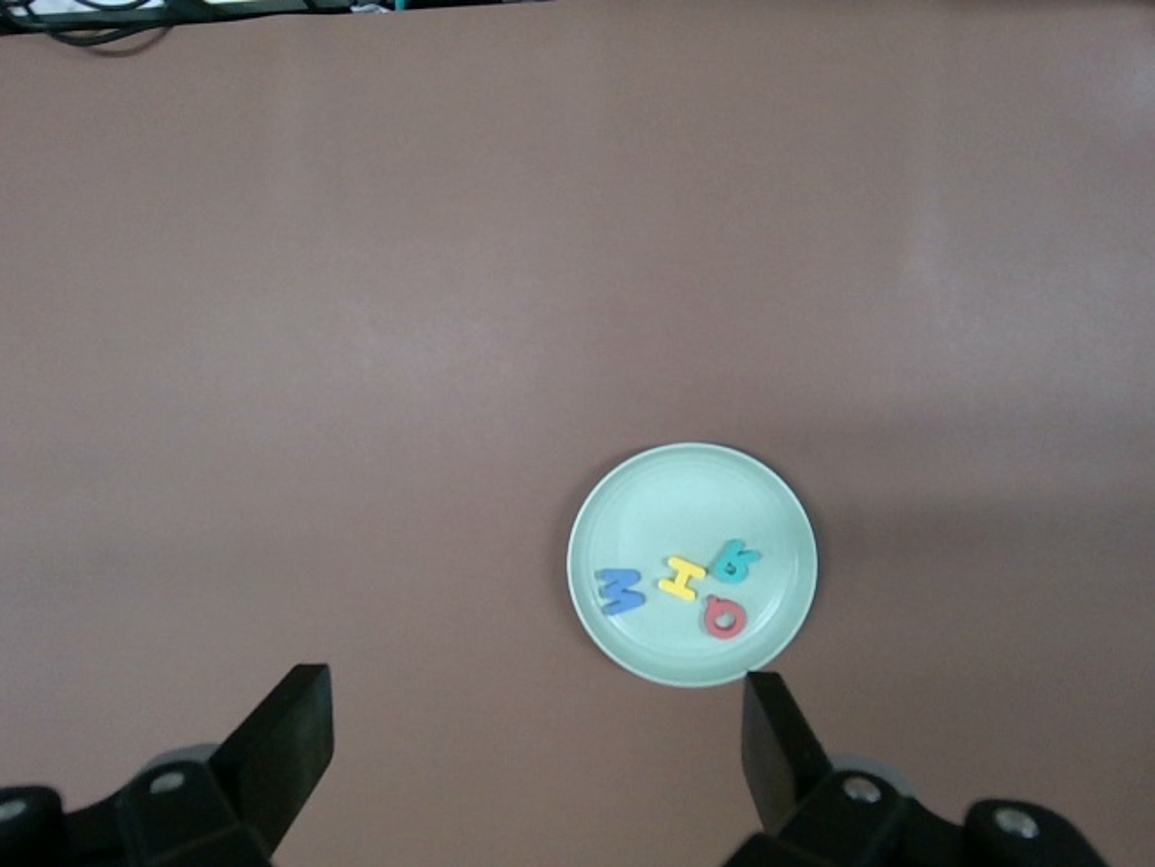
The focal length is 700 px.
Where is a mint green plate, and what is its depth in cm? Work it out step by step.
Pixel: (683, 497)
Edge pixels: (567, 564), (816, 564)
Apparent size = 816 - 567 = 249 px
Actual size ≈ 19.9 cm
Depth = focal length · actual size / apparent size = 700 · 19.9 / 249 = 55.9 cm
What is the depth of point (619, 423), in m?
0.580
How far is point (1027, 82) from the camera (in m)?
0.540
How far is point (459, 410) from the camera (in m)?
0.588
